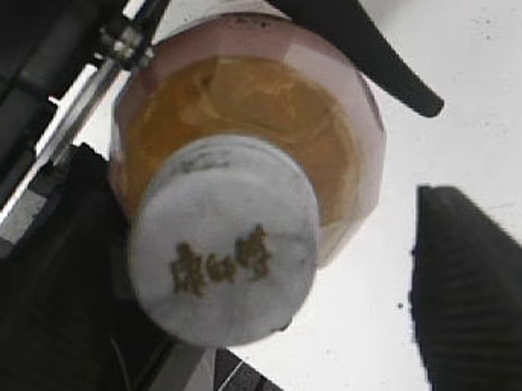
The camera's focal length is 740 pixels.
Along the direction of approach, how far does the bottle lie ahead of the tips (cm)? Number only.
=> 1.5
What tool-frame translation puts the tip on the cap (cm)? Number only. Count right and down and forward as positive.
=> -0.6, -0.5, -0.3
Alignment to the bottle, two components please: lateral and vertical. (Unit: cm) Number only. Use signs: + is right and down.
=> -0.2, -1.1
